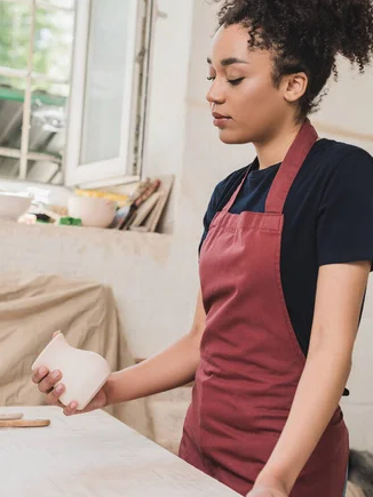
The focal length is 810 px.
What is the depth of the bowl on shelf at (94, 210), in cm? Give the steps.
Endpoints: (67, 207), (115, 214)
True size ~ 17.7 cm
Apparent size = sqrt((115 - 67)**2 + (214 - 207)**2) = 49 px
Distance = focal length * true size / apparent size = 810 * 17.7 / 49 = 292.6 cm
